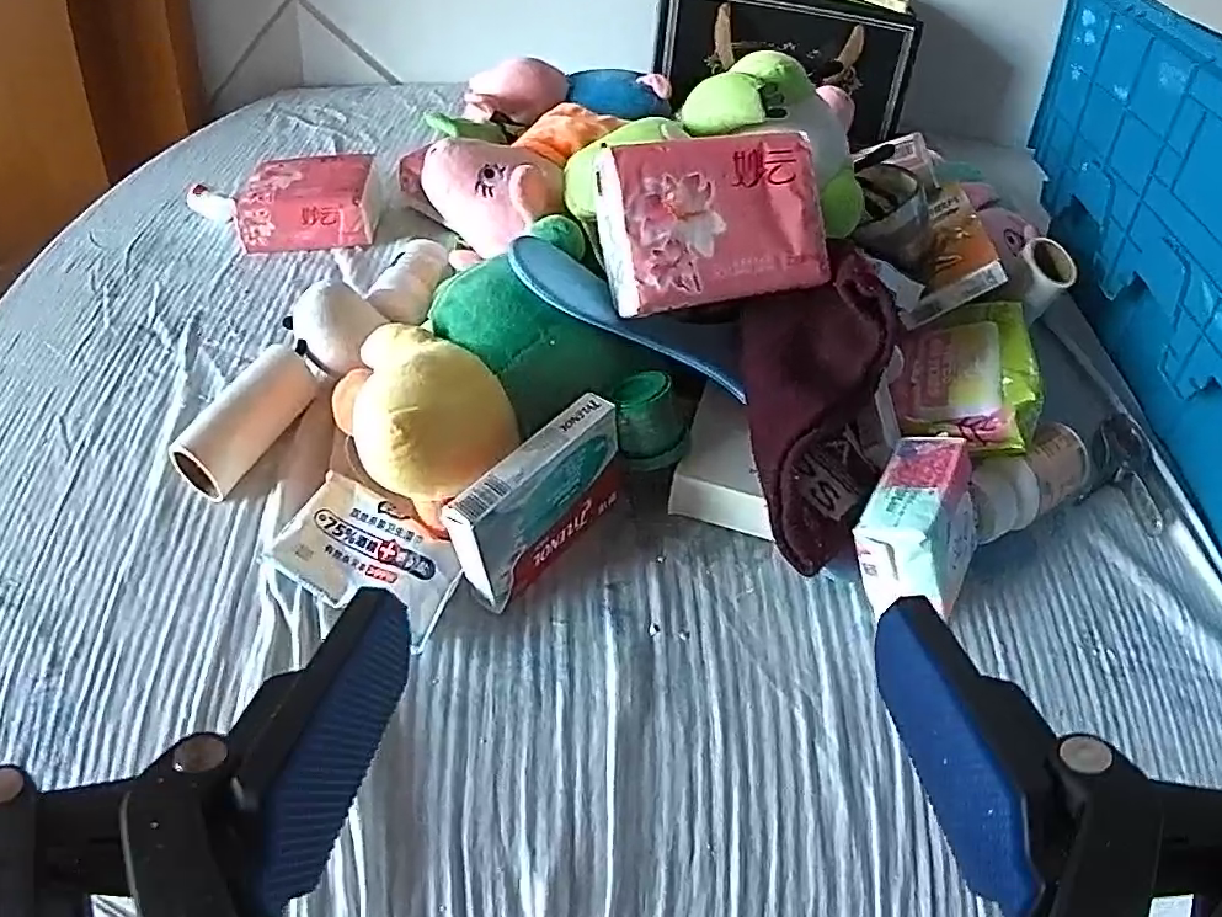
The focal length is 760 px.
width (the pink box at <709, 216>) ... 111 millimeters
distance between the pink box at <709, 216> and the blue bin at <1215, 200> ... 381 millimeters
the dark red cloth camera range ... 394 millimeters
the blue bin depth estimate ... 408 millimeters
